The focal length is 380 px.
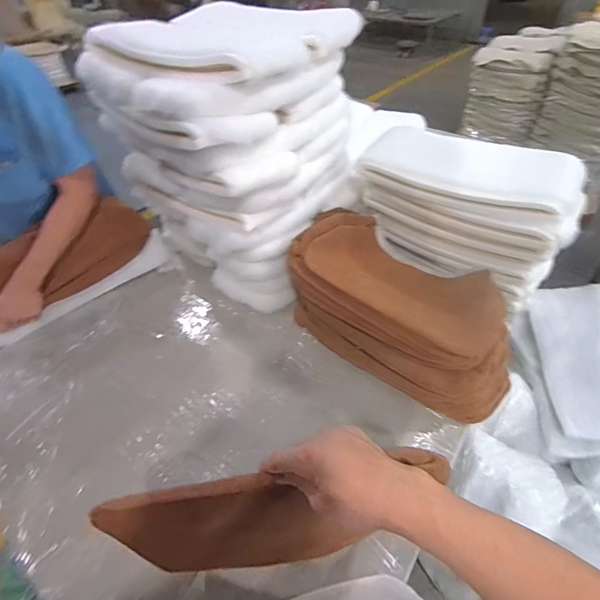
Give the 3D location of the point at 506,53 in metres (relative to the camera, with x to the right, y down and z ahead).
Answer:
(1.312, -1.565, 2.141)

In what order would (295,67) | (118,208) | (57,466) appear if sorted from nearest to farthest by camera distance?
(295,67), (57,466), (118,208)

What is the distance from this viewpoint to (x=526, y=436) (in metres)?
1.05

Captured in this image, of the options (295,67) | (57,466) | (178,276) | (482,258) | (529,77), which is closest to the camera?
(295,67)

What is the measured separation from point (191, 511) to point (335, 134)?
0.82m

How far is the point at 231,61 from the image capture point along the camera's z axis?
597mm

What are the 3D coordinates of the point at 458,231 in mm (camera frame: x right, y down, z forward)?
(401, -177, 915)

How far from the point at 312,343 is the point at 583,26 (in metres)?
2.49

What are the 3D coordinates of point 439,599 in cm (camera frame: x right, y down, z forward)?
(42.2, 88.1, 123.6)

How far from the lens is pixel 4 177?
830 millimetres

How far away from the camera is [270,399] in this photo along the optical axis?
0.99 meters

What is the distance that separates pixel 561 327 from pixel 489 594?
3.761 feet

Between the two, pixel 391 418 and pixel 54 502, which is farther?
pixel 391 418

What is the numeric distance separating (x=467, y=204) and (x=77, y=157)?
2.992ft

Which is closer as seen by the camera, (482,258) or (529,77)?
(482,258)

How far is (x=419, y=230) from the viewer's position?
3.186ft

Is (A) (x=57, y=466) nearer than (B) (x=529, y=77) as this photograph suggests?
Yes

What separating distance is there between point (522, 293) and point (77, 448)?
99.2cm

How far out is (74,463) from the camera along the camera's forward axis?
0.77m

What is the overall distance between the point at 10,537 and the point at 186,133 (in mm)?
752

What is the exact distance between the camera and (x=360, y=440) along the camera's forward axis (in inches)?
16.28

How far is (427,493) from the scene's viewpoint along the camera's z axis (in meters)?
0.37

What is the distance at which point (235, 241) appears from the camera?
0.85 m
